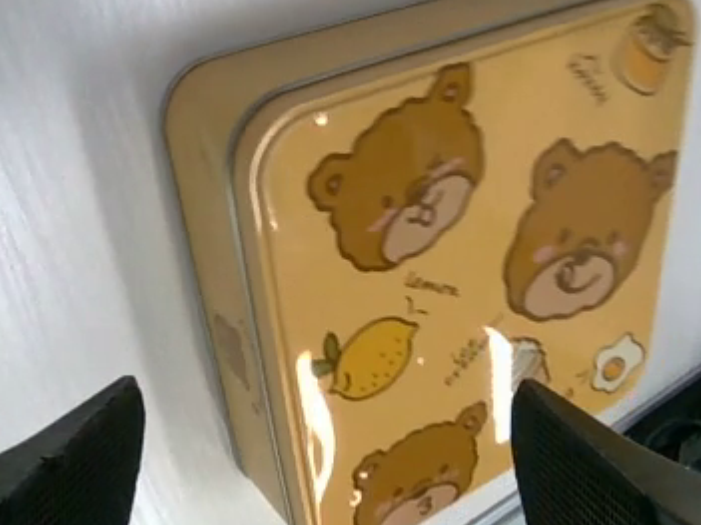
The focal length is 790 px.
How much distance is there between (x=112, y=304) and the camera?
26.0 cm

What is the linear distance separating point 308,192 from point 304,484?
0.338 feet

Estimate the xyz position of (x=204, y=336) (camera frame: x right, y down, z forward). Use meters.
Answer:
(-0.053, 0.027, 0.286)

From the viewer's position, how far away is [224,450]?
313mm

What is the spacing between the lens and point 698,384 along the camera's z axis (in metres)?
0.520

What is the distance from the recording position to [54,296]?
24.7 centimetres

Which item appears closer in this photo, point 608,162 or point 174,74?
point 174,74

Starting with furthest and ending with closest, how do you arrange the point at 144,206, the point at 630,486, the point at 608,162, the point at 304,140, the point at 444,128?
the point at 608,162 > the point at 144,206 > the point at 444,128 > the point at 304,140 > the point at 630,486

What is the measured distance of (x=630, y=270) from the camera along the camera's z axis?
0.313 m

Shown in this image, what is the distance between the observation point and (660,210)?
0.310 metres

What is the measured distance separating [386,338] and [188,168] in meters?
0.080

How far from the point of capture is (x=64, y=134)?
0.756 ft

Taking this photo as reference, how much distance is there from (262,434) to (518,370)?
0.099 meters

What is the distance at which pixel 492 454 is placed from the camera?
1.019 ft

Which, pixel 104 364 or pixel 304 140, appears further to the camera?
pixel 104 364

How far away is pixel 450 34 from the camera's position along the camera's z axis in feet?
0.776

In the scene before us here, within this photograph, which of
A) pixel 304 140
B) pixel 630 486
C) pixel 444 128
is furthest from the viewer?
pixel 444 128

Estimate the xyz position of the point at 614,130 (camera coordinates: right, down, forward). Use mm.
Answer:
(91, -45, 274)

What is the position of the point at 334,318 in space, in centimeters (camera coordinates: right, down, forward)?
(-0.5, 1.7, 23.3)

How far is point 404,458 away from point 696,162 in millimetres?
255

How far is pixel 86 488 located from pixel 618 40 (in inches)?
8.67

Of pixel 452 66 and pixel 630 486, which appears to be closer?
pixel 630 486

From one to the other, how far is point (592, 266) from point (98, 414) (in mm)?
221
